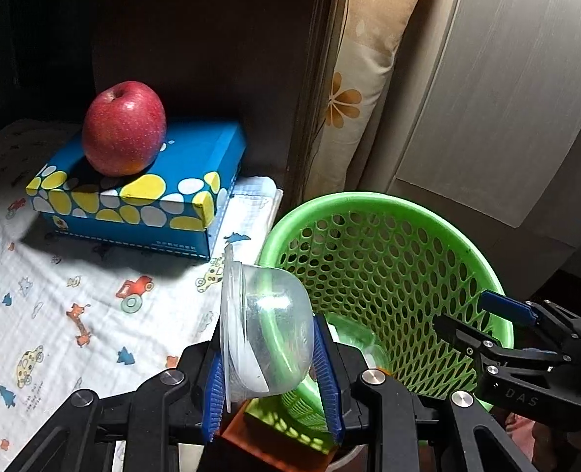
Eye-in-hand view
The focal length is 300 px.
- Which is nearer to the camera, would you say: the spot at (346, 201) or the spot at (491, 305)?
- The spot at (491, 305) is the nearer one.
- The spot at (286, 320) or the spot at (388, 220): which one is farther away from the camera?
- The farther one is the spot at (388, 220).
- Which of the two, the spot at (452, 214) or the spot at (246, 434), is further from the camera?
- The spot at (452, 214) is further.
